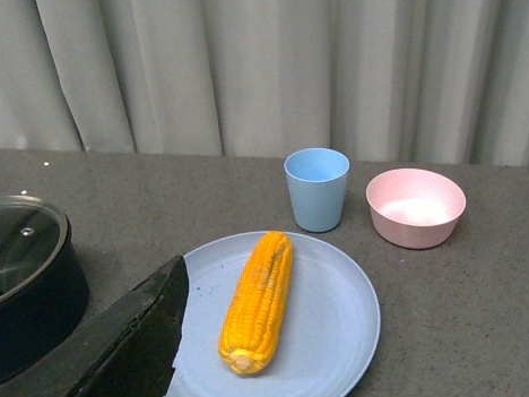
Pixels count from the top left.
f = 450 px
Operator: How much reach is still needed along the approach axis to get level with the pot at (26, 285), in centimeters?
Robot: 18.9cm.
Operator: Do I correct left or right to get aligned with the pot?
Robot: Left.
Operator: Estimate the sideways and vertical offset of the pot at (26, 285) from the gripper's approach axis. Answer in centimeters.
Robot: 25.4cm left, then 19.7cm down.
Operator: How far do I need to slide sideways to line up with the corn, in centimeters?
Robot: 7.1cm left.
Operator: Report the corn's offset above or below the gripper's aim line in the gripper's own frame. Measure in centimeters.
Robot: 23.1cm down.
